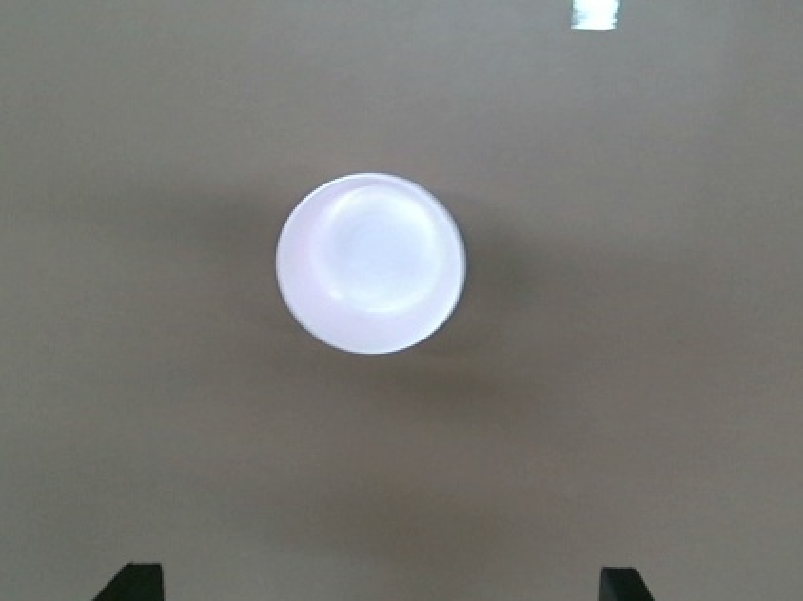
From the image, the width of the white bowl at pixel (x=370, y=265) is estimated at 12.8 centimetres.
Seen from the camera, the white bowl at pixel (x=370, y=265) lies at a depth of 52.4 centimetres.
